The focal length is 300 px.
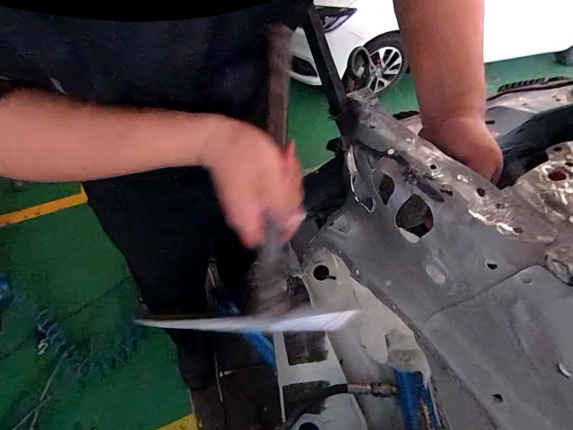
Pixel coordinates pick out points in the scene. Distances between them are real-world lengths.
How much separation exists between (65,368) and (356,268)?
1649mm

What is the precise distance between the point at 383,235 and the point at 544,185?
156 mm

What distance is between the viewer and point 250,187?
26.0 cm

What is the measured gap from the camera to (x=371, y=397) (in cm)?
56.2

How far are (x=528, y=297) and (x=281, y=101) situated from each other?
260 mm

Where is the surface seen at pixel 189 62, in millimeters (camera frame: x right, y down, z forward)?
(-94, -148, 288)

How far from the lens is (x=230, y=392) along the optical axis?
1057 millimetres

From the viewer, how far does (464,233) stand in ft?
0.798

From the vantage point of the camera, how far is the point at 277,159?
269mm

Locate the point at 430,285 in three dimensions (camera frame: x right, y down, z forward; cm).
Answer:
(14.2, 6.9, 29.2)

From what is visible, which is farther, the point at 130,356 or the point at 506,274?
the point at 130,356

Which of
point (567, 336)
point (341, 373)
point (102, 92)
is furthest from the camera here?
point (341, 373)

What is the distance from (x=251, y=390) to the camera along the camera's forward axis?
3.441 feet

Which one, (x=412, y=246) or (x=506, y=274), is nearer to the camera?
(x=506, y=274)

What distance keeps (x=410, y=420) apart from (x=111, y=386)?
5.002 ft

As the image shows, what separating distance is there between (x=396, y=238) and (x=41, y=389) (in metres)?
1.712

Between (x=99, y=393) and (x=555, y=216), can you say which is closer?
(x=555, y=216)

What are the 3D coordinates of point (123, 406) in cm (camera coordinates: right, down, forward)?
(-81.2, 95.4, 147.0)

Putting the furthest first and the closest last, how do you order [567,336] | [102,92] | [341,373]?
[341,373]
[102,92]
[567,336]

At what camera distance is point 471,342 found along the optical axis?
0.254 meters

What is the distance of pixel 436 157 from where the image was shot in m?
0.284

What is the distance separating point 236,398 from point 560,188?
3.690ft

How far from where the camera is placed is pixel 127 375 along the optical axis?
4.987 feet
